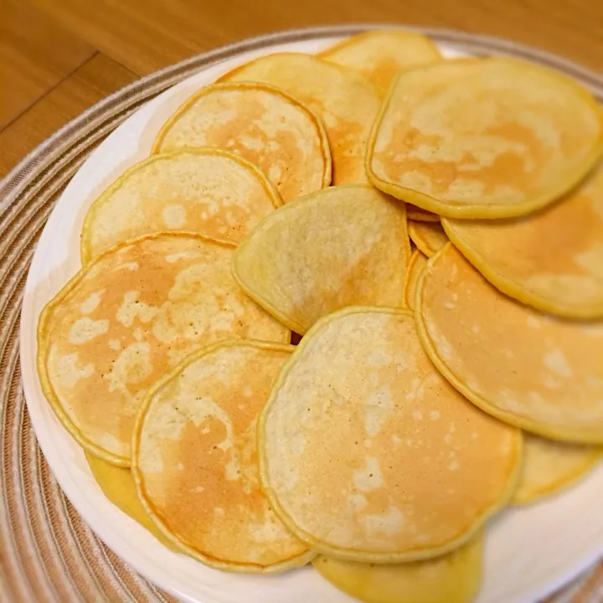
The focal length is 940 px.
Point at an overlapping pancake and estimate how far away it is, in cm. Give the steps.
Position in the image: (378, 445)
Edge pixels: (291, 359), (471, 535)
Size in pixels = sqrt((471 - 291)**2 + (535 - 359)**2) = 252 px
Physical size ~ 9.3 cm
Depth = focal length * physical size / size in pixels = 940 * 9.3 / 252 = 34.7 cm
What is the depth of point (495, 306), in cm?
35.9
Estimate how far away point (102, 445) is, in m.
0.363
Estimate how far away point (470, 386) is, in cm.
34.2
